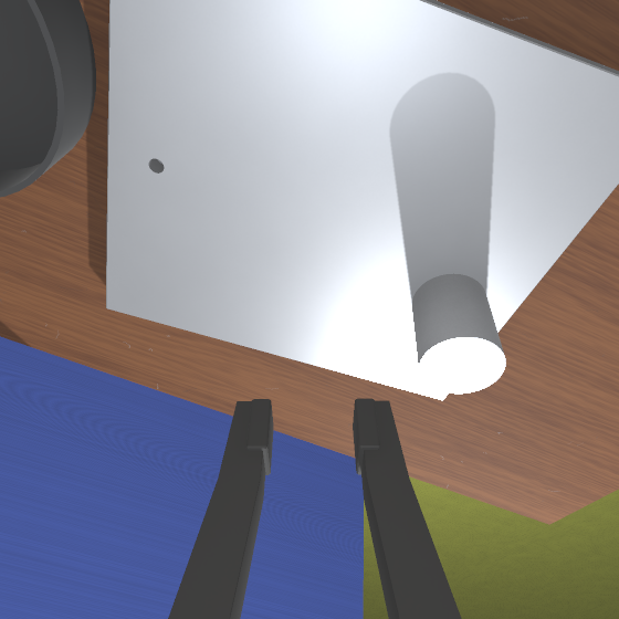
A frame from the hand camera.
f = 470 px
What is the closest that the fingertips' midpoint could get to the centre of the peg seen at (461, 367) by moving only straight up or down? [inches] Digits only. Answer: 2.6
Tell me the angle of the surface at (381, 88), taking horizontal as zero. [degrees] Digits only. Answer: 0
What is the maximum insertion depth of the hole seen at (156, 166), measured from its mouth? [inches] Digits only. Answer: 0.4
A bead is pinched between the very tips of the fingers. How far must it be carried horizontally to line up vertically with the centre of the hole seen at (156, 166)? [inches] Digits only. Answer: 3.2
